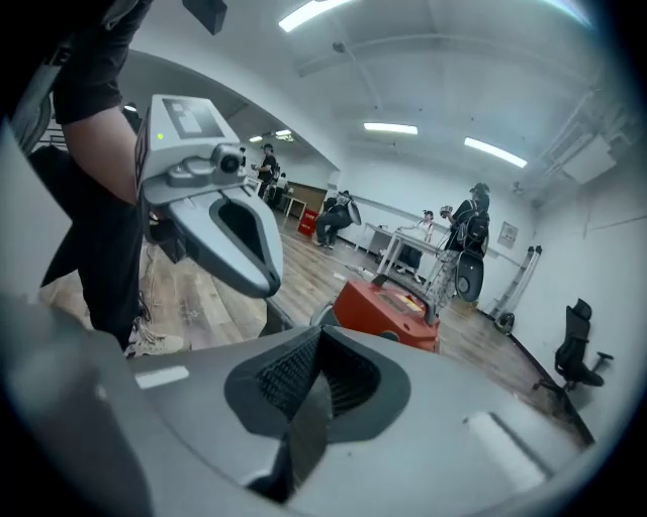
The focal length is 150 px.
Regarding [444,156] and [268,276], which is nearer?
[268,276]

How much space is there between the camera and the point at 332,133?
12.567ft

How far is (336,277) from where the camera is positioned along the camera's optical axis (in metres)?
1.593

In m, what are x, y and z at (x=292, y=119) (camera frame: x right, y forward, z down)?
(-0.684, 2.765, -3.006)

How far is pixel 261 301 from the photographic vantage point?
2.552 feet

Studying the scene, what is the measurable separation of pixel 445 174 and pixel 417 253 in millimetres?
2451

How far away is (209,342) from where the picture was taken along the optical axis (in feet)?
1.392

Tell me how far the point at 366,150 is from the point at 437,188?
2555 mm

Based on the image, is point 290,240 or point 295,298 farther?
point 290,240

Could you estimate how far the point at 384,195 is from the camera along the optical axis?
427.3cm

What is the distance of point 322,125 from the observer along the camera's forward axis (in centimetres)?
344.9

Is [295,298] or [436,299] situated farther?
[436,299]

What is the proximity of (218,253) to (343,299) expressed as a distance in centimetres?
21.4

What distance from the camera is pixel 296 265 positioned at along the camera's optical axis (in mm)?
1494

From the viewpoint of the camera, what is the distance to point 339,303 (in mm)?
263

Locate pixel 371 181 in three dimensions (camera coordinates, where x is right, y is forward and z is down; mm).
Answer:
(1532, 4467, -2273)

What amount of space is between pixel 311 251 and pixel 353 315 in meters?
1.962

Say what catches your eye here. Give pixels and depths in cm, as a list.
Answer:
- vacuum cleaner (389, 308): 22.7 cm
